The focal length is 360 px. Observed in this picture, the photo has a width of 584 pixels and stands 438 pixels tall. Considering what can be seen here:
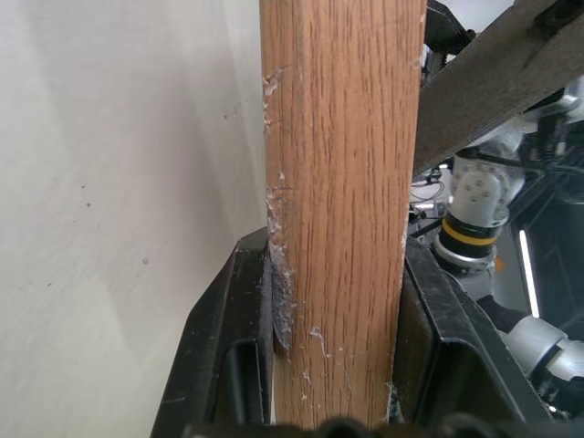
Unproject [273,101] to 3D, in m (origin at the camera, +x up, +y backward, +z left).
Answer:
(0.021, -0.064, 0.003)

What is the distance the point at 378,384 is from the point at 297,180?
4.7cm

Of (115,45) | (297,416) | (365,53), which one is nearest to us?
(365,53)

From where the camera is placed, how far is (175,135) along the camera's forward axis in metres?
0.142

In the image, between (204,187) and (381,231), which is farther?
(204,187)

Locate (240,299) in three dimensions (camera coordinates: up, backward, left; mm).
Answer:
(-14, -66, 9)

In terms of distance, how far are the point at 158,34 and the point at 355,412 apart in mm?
143

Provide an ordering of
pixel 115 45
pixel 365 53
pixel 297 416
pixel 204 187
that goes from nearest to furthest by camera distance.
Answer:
pixel 365 53, pixel 297 416, pixel 115 45, pixel 204 187

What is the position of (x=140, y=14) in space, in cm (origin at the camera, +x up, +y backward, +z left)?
(7.4, -12.6, 5.4)

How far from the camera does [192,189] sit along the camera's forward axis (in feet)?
0.489

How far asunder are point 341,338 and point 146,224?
0.268 feet

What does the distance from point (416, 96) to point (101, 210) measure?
91 millimetres

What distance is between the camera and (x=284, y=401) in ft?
0.270

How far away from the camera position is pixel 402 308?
6.9 cm

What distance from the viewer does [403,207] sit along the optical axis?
0.066 meters

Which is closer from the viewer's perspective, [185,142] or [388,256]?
[388,256]

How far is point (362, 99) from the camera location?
0.062 m

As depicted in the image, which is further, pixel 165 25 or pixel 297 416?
pixel 165 25

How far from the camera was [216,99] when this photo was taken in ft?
0.565

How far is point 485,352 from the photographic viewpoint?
0.058 metres

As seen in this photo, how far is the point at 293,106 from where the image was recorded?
6.2 centimetres

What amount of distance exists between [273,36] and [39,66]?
6.6 cm
